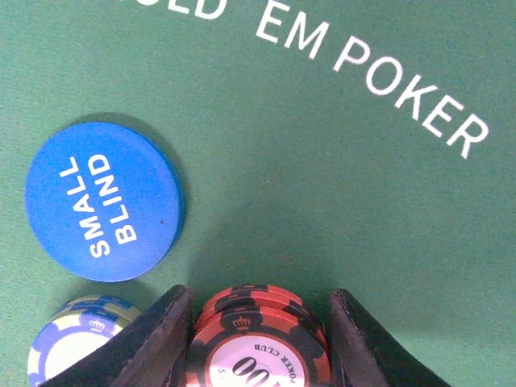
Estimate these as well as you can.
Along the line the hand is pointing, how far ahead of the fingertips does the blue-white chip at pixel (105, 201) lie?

1.1 centimeters

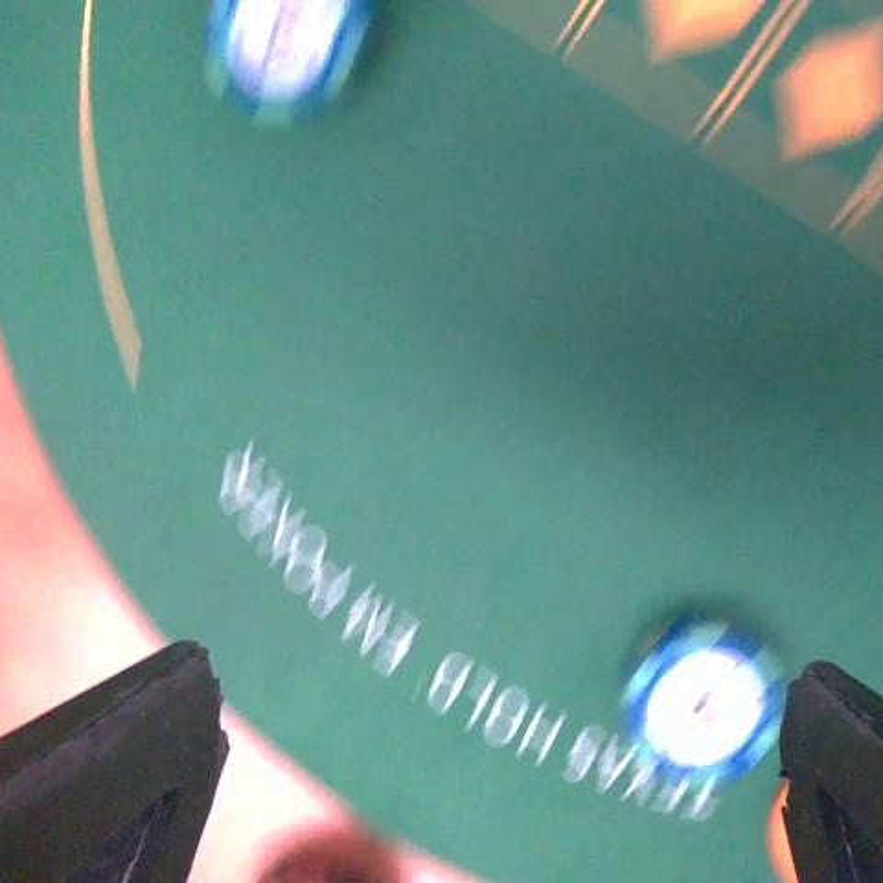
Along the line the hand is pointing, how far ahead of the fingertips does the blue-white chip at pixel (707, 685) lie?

6.7 centimeters

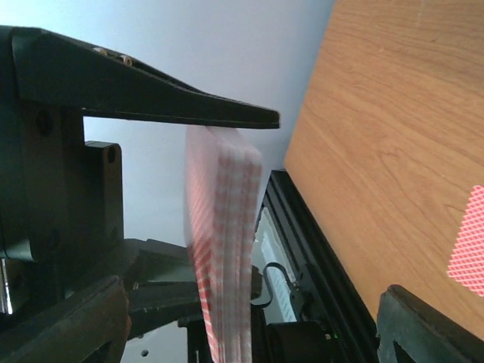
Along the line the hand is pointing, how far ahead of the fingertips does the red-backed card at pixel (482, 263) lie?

8.5 centimeters

